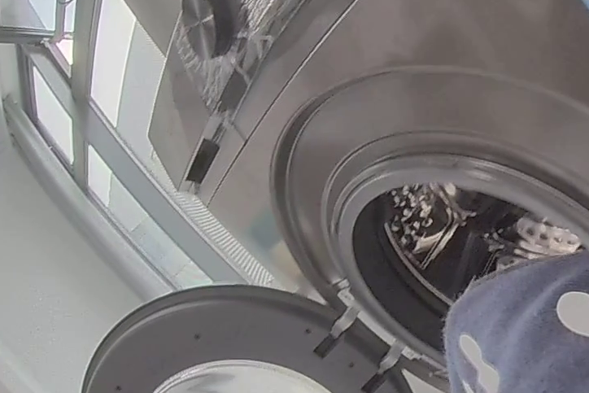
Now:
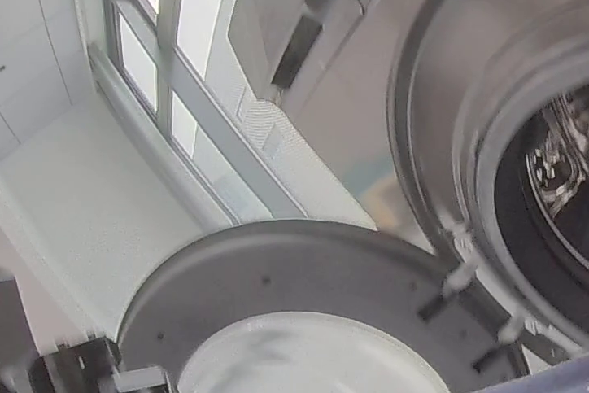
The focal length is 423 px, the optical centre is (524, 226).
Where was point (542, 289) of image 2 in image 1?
[408, 325]
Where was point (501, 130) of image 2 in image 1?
[347, 220]
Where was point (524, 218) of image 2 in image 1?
[388, 273]
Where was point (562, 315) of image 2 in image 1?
[426, 344]
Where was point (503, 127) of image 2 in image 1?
[347, 219]
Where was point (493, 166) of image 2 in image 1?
[349, 243]
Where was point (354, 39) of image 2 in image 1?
[242, 158]
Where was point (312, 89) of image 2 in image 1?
[218, 185]
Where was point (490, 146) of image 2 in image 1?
[343, 230]
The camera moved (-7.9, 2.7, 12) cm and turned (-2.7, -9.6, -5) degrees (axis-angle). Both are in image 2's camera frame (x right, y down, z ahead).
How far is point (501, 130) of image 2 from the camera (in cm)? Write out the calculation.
Same point in image 1: (347, 220)
Lens distortion: too large to triangulate
Depth ≈ 26.3 cm
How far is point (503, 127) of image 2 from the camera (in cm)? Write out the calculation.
Same point in image 1: (347, 219)
Lens distortion: too large to triangulate
Depth ≈ 26.1 cm
